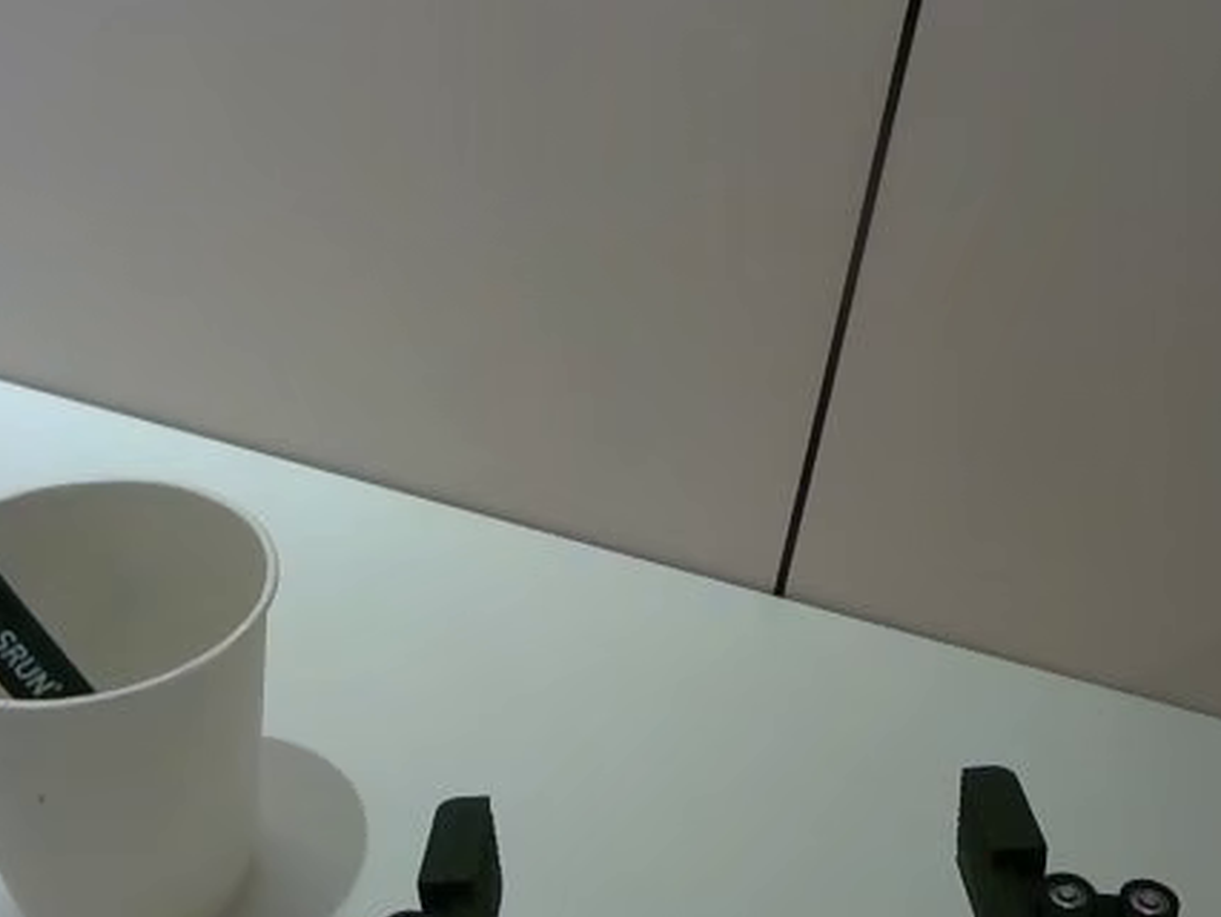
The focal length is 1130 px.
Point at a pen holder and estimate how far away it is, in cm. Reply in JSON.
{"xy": [78, 717], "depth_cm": 24.4}
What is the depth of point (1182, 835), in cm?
42.6
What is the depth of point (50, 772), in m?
0.25
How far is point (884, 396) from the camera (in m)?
0.43
